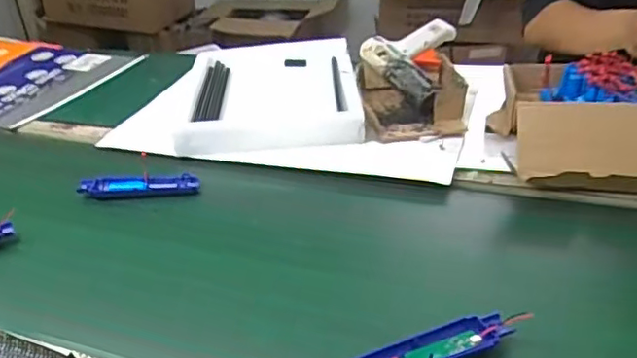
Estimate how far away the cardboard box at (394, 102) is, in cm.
90.2
